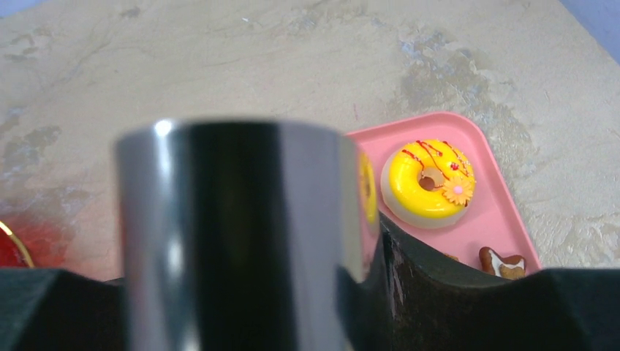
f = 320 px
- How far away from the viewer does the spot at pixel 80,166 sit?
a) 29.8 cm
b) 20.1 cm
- a
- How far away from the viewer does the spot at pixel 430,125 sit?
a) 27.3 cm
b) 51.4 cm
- a
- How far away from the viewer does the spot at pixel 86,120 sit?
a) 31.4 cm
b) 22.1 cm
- a
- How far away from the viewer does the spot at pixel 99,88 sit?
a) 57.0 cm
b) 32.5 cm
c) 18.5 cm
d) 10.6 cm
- b
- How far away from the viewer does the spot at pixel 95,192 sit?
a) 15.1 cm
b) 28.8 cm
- b
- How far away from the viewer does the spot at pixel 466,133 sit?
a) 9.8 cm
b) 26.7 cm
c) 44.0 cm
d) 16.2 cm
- b
